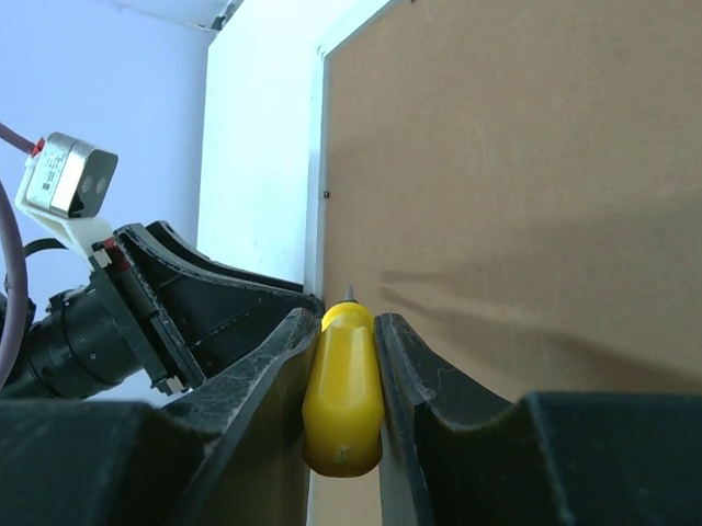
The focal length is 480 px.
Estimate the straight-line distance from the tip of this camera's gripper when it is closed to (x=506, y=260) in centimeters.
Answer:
6.4

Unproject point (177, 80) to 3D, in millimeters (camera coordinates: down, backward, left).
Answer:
(-284, -740, 271)

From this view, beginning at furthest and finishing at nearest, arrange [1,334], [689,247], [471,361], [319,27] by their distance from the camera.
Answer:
[319,27], [1,334], [471,361], [689,247]

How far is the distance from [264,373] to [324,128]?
0.793ft

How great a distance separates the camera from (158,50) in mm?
722

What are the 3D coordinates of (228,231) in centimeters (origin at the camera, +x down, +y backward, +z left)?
(-3.8, -58.3, 14.9)

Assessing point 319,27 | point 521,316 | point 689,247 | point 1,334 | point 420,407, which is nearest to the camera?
point 420,407

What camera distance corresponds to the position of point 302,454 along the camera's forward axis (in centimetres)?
10.7

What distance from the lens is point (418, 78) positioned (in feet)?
0.739

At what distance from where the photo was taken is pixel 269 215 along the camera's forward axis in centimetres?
45.4

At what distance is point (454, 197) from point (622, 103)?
0.073 metres

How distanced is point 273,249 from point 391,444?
354mm

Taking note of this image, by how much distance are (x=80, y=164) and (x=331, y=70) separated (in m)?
0.161

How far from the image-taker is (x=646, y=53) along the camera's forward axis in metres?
0.131

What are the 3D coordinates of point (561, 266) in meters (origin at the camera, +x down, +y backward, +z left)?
(0.001, -0.151, -0.067)

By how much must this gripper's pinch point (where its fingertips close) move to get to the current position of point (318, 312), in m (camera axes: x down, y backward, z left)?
(0.012, -0.138, 0.018)

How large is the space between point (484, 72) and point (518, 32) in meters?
0.019

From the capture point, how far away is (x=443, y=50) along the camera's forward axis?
8.32 inches

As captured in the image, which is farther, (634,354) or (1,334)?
(1,334)

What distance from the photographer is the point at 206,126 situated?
722 millimetres

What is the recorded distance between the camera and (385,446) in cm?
10.3

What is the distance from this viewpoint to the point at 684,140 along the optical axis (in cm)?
12.1

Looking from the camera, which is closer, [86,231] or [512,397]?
[512,397]

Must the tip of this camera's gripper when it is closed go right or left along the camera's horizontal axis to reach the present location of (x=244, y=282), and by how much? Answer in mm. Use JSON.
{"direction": "left", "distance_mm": 61}

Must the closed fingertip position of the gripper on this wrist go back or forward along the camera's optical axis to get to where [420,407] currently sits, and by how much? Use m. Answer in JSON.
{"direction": "back", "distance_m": 0.076}

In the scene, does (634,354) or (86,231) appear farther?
(86,231)

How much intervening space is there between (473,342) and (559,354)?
0.039m
